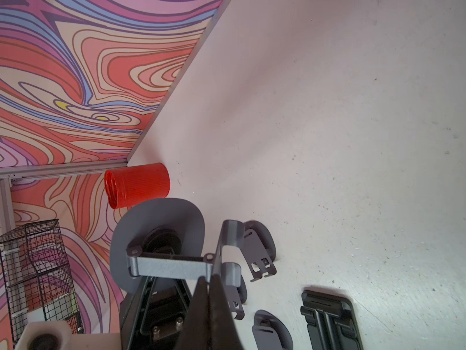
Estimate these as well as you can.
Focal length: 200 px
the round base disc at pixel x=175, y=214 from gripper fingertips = 0.085 m.
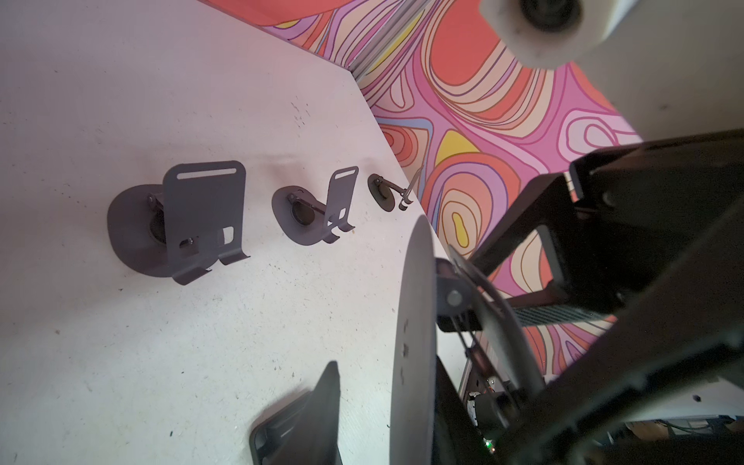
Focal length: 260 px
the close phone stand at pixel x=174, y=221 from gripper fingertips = 0.168 m.
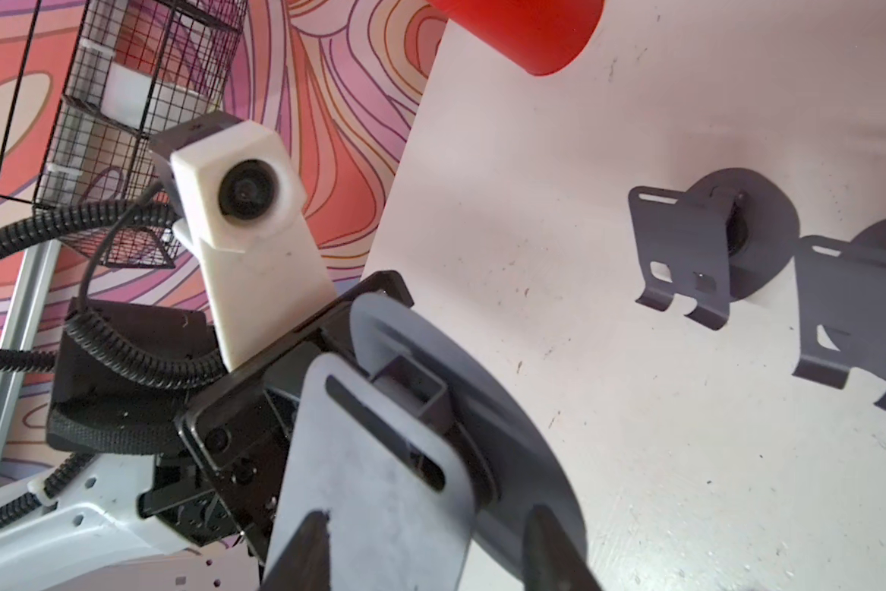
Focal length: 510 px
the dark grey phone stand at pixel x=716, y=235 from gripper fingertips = 0.265 m.
